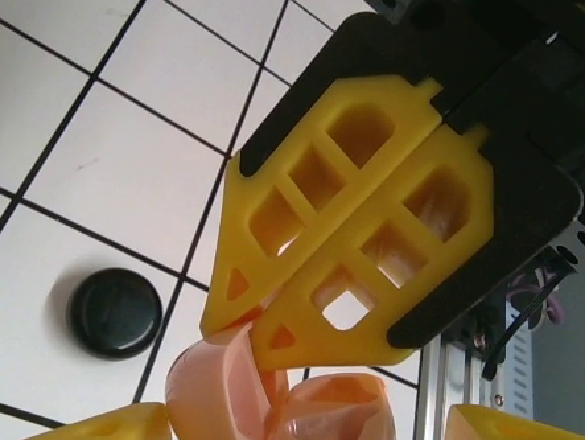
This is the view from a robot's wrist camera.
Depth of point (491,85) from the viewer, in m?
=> Looks like 0.085 meters.
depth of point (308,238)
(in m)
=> 0.096 meters from the camera.
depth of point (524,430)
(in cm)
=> Roughly 7.7 centimeters from the viewpoint.
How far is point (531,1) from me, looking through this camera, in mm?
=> Looks like 85 millimeters.
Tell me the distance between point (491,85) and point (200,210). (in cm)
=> Just about 27.5 centimeters.
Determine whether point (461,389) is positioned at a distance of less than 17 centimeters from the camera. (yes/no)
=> no
